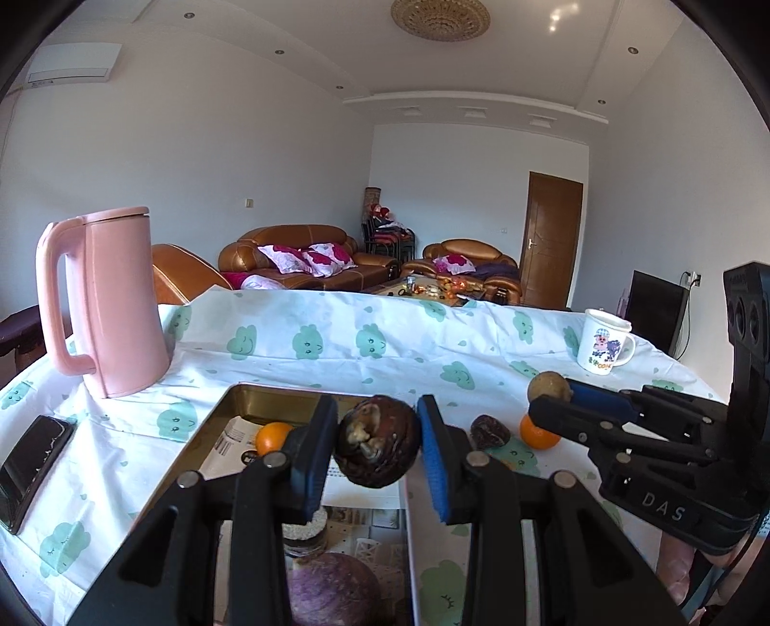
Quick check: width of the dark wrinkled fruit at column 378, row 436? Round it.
I'd estimate 3 cm.
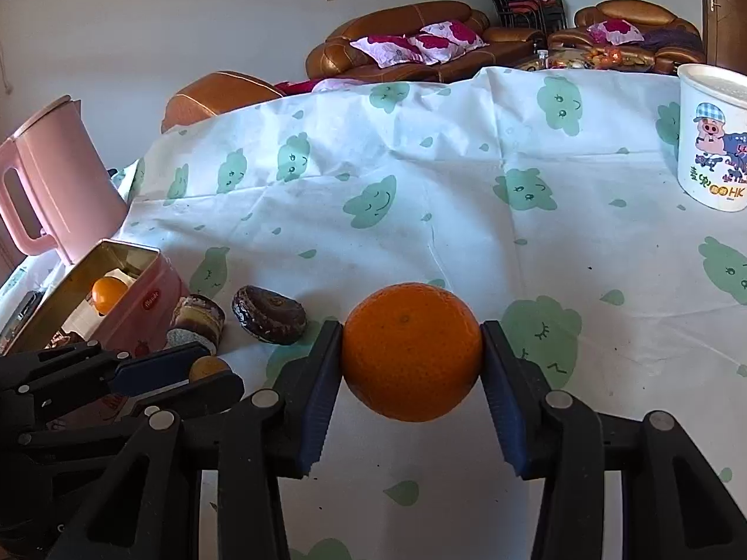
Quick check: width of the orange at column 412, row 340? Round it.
I'd estimate 4 cm.
